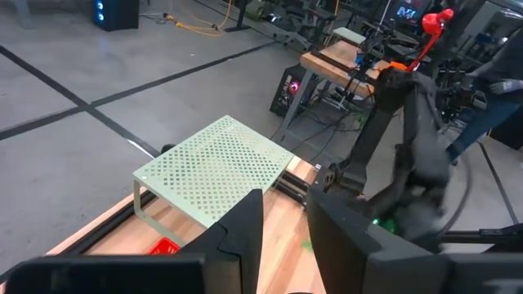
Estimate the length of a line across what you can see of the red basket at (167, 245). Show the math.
True size ≈ 4.3 cm
Edge pixels: (154, 246), (179, 246)
Size in pixels = 179 − 154 = 25 px
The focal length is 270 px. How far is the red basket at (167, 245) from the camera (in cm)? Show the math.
Distance from the camera = focal length × true size / size in pixels = 270 × 4.3 / 25 = 46.4 cm
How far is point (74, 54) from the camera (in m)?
2.540
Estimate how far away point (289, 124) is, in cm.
238.0
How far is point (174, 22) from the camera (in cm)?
402.6
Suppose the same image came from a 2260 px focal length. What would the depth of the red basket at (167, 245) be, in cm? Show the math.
Distance from the camera = focal length × true size / size in pixels = 2260 × 4.3 / 25 = 388.7 cm
